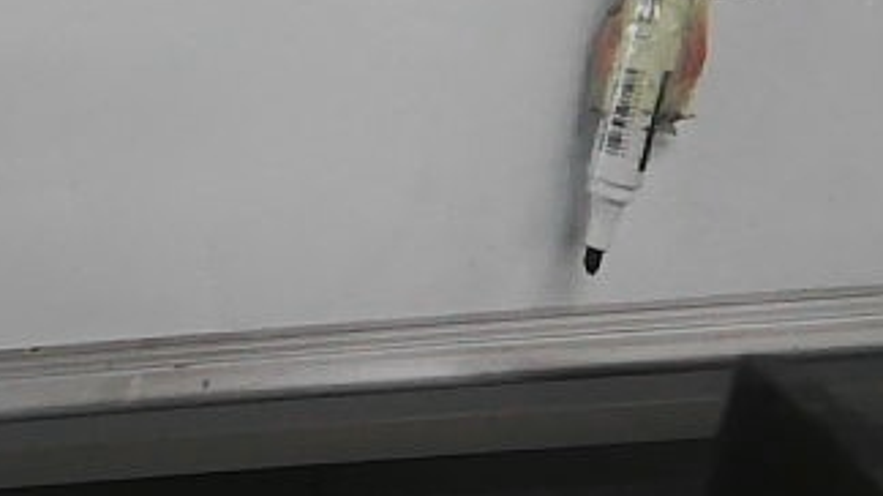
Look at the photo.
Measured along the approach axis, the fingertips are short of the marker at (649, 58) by twenty-three centimetres.
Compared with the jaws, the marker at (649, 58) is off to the right.
